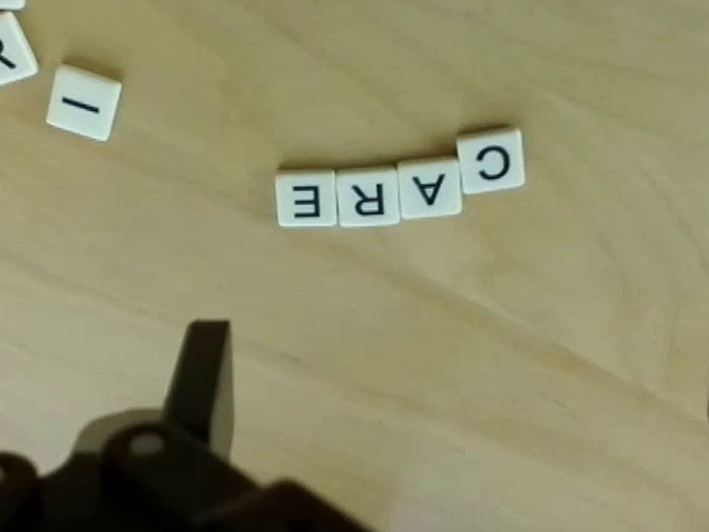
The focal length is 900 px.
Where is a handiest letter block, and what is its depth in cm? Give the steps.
Position in the image: (305, 187)
Edge pixels: (276, 198), (336, 198)
Size in pixels = 336 − 276 = 60 px
True size ≈ 1.9 cm
Depth = focal length × true size / size in pixels = 900 × 1.9 / 60 = 28.5 cm
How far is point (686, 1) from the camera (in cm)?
24.8
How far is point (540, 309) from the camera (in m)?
0.302
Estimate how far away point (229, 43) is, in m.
0.258
